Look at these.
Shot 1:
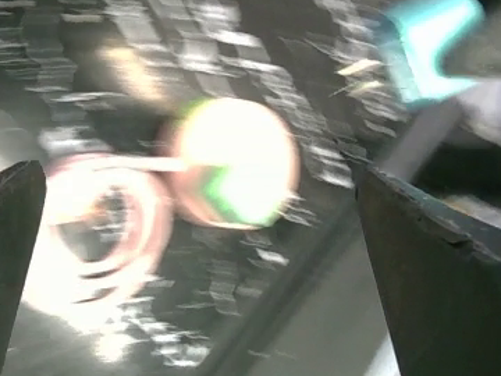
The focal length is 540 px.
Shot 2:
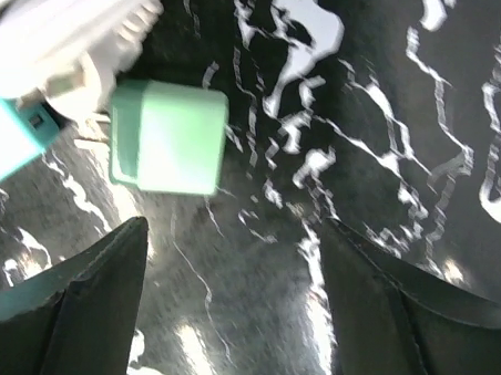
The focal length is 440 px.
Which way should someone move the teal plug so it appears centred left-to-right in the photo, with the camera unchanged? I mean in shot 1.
left
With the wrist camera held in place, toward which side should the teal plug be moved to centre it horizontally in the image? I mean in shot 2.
right
